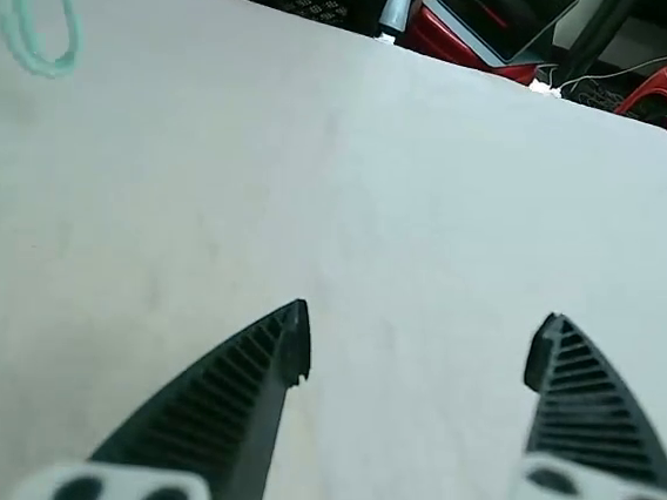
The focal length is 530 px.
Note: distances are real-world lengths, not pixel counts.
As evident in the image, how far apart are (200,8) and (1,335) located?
1.001 feet

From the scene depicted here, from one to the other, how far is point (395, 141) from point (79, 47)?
0.740 ft

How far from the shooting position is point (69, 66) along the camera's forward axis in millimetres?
348

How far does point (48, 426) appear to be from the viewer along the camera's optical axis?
0.216m

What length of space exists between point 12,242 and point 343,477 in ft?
0.629

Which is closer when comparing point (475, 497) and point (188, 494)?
point (188, 494)

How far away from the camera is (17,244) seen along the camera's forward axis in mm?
262

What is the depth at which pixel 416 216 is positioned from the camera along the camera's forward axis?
0.340m

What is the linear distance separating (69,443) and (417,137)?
292 mm

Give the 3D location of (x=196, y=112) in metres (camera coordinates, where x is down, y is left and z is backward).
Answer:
(-0.091, 0.090, -0.351)

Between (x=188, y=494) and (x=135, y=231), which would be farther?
(x=135, y=231)

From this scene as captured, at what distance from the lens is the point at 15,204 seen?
0.275 m

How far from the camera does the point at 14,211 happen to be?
273 millimetres

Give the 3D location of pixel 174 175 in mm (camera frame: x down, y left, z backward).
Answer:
(-44, 93, -312)

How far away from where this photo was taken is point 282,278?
28.5cm

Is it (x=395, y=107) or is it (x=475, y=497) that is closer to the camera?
(x=475, y=497)

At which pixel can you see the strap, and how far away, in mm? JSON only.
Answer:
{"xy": [58, 67], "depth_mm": 346}

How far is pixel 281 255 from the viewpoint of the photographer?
11.60 inches
